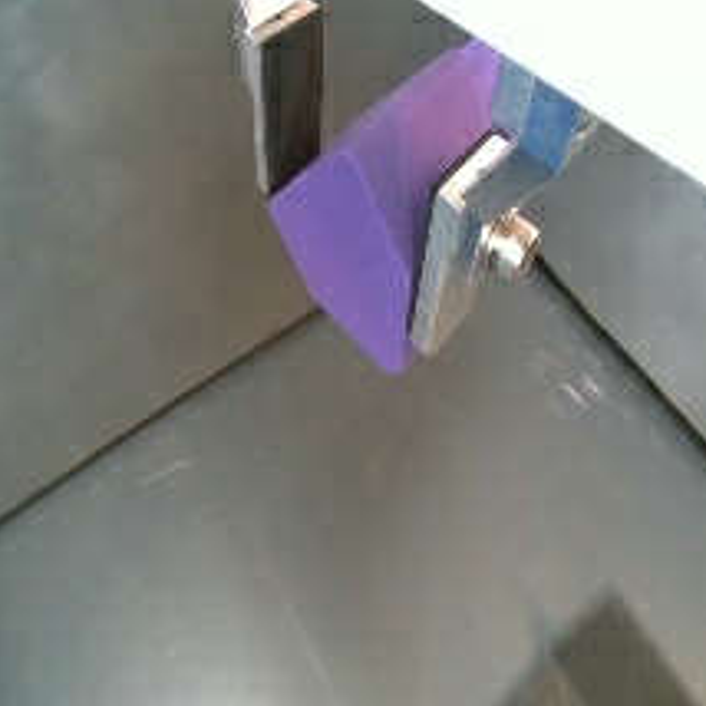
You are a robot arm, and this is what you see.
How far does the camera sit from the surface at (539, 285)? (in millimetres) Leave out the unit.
383
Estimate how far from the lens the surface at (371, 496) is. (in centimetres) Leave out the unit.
30.5
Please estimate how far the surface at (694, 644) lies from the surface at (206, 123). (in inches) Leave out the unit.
13.6
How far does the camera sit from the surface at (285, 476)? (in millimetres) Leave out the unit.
306
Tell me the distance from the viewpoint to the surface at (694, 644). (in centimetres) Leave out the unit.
28.3
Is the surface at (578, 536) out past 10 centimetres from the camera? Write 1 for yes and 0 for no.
1
